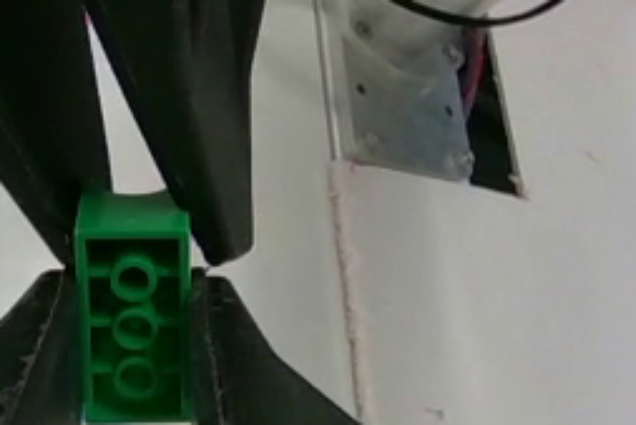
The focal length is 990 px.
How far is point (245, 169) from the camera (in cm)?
14.8
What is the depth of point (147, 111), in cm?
12.8
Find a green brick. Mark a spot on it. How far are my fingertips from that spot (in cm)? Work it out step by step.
Where the fingertips would meet: at (135, 299), depth ≈ 14.9 cm
Green brick: at (131, 328), depth ≈ 14.2 cm
Forward = object depth - fingertip depth = 14.2 - 14.9 = -0.7 cm
Right of the fingertips ≈ 0.0 cm
Down from the fingertips ≈ 0.3 cm
Total distance = √(forward² + right² + down²) = √((-0.7)² + 0.0² + 0.3²) = 0.8 cm
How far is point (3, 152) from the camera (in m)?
0.137
